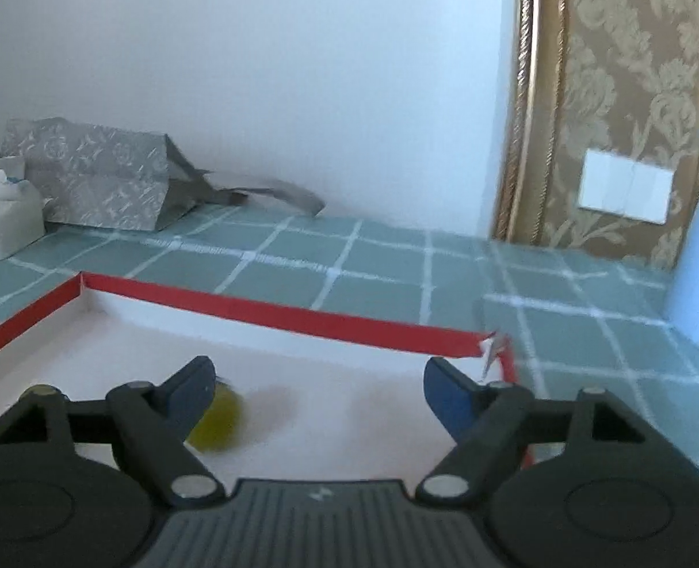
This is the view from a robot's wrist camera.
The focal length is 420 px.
1. the depth at the tray located at x=275, y=312?
about 0.29 m
2. What is the Euclidean distance between the tray located at x=275, y=312 and the blurred green tomato located at x=221, y=421?
about 0.10 m
3. Does the camera see the point at x=574, y=564 from a shorter distance than the blurred green tomato located at x=221, y=421?
yes
4. If I'm looking through this camera, how far away is the point at x=299, y=361?
about 0.29 m
5. camera to the point at x=233, y=340 distance pls
about 0.29 m
6. What is the true 3D distance from the point at x=299, y=361 to the point at x=233, y=340?
about 0.05 m
7. What depth would a depth sensor at the camera report for the point at x=490, y=229?
about 0.63 m
